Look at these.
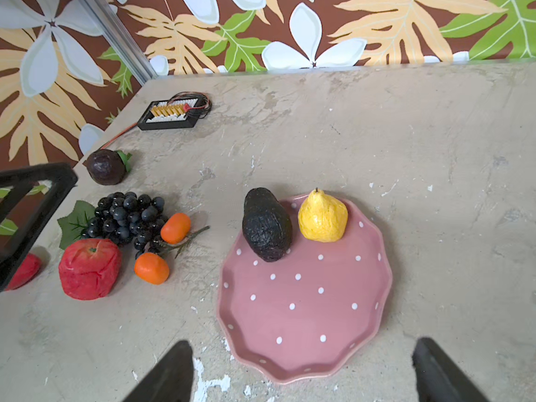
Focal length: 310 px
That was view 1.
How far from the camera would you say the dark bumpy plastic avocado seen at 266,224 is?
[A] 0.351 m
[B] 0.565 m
[A] 0.351 m
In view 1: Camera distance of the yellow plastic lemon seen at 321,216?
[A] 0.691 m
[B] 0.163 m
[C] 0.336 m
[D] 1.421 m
[C] 0.336 m
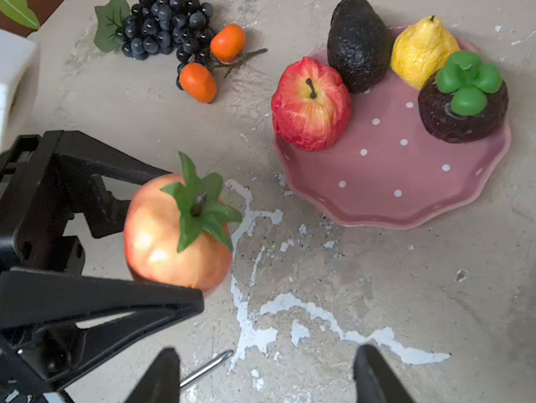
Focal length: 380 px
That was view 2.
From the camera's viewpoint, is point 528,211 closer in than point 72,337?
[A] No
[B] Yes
[A] No
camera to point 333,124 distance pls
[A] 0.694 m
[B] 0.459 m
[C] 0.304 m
[C] 0.304 m
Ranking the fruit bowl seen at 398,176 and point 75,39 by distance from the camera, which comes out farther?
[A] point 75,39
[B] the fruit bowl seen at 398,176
[A] point 75,39
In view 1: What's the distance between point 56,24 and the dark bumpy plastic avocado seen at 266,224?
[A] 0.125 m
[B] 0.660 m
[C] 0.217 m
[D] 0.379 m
[B] 0.660 m
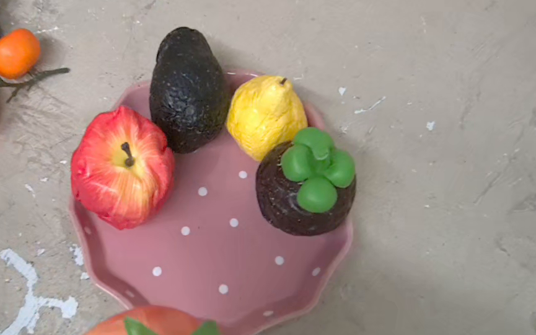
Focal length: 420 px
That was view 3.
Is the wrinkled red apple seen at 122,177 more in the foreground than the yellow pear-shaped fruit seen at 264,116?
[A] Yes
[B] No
[A] Yes
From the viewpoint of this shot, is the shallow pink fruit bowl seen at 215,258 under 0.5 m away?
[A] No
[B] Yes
[B] Yes
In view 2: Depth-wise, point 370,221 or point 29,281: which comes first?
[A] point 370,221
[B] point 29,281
[B] point 29,281
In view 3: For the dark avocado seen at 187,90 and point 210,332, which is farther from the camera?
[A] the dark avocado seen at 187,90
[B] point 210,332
[A] the dark avocado seen at 187,90
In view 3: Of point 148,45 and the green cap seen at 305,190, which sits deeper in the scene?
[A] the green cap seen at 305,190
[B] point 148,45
[B] point 148,45
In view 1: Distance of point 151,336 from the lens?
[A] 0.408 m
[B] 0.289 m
[A] 0.408 m
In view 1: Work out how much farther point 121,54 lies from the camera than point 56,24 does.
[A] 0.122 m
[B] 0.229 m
[A] 0.122 m
